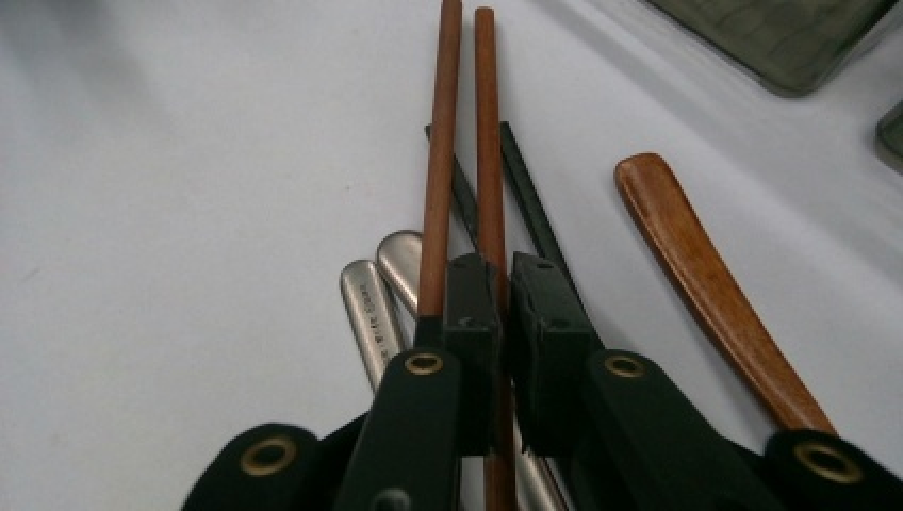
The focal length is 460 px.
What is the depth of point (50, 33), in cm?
20.1
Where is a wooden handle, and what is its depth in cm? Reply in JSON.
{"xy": [650, 190], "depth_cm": 13.4}
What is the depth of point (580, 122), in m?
0.154
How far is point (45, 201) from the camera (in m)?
0.163
